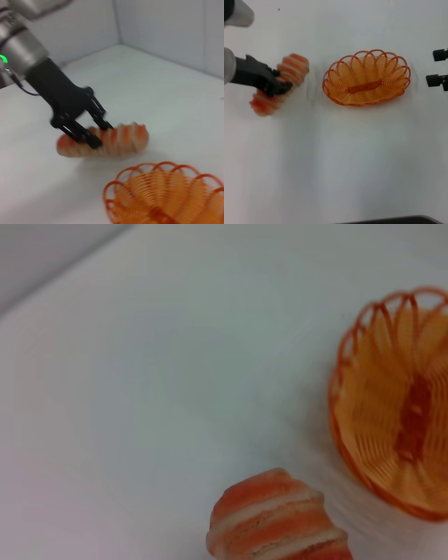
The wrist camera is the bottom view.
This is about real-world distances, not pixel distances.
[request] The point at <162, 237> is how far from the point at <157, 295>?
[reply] The segment joining the point at <157, 295> and the point at <162, 237> has a length of 83 mm.
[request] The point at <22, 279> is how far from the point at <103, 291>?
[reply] The segment joining the point at <103, 291> and the point at <22, 279> has a length of 68 mm.
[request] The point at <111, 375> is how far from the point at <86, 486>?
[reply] The segment joining the point at <86, 486> and the point at <111, 375> has a length of 89 mm.
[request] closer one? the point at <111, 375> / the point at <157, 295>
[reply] Between the point at <111, 375> and the point at <157, 295>, the one more in the foreground is the point at <111, 375>.
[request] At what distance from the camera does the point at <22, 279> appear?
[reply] The point at <22, 279> is at a depth of 370 mm.
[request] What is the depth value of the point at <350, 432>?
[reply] Relative to the camera, the point at <350, 432> sits at a depth of 283 mm.
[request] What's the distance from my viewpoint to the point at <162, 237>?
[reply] The camera sees the point at <162, 237> at a depth of 425 mm.
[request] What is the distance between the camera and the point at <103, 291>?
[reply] Seen from the camera, the point at <103, 291> lies at a depth of 378 mm.
